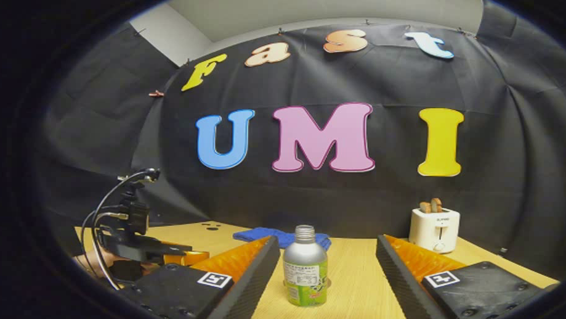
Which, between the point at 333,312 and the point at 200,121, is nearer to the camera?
the point at 333,312

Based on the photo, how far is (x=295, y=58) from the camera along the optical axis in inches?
28.40

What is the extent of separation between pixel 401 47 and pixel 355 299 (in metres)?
1.013

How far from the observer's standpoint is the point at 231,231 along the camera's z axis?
0.722 metres

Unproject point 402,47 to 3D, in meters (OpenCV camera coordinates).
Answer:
(0.468, -0.599, 0.537)

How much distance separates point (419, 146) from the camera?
506mm

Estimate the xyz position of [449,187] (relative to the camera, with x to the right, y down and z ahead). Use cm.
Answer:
(57.5, 9.7, 44.6)

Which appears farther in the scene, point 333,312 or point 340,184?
point 340,184

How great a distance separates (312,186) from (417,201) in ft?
1.269

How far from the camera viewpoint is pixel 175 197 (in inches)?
31.95

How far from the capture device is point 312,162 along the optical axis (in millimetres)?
655

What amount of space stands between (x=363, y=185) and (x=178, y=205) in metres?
0.884

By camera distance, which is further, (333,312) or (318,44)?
(318,44)

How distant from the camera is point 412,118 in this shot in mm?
520

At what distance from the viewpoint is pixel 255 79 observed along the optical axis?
2.582 ft

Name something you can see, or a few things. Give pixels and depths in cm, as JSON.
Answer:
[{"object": "toaster", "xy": [436, 229], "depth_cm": 32.3}, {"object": "bottle", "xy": [305, 267], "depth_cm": 22.1}]

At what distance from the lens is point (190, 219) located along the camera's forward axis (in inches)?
33.35

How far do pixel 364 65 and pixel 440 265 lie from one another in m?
0.775
